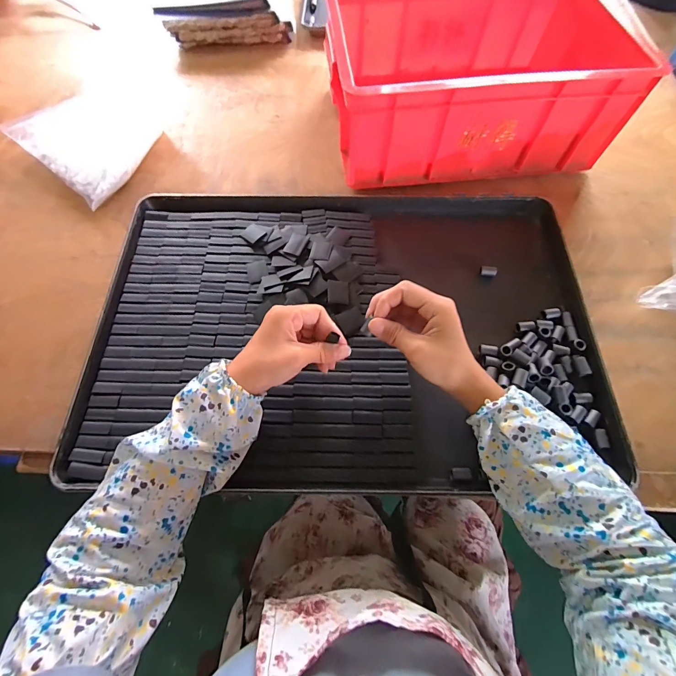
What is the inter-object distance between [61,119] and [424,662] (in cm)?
86.1

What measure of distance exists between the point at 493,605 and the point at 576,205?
0.571 metres

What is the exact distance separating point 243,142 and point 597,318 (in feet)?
1.964

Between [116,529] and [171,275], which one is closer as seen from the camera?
[116,529]

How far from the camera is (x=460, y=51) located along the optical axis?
625mm

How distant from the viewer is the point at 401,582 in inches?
17.24

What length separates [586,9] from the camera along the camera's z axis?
21.78 inches

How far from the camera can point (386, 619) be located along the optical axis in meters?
0.256

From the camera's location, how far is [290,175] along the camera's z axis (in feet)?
1.868

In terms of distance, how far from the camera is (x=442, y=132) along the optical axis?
475 millimetres

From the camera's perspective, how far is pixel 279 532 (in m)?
0.555

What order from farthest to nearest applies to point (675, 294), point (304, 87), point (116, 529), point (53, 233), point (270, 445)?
point (304, 87)
point (53, 233)
point (675, 294)
point (270, 445)
point (116, 529)

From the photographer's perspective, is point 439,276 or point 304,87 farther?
point 304,87

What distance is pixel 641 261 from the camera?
1.593 ft

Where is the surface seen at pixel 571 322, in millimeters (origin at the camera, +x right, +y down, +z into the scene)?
(288, -19, 436)

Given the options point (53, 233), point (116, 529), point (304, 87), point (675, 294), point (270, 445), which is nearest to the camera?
point (116, 529)

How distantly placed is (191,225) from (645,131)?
0.755 metres

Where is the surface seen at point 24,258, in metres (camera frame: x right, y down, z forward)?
(-0.436, -0.111, 0.492)

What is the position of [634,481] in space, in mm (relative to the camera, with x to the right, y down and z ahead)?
(296, 143, 354)

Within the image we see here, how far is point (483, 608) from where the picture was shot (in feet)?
1.430

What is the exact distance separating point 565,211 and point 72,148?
2.489 feet

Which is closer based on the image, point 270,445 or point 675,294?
point 270,445

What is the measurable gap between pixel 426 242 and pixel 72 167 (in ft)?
1.773
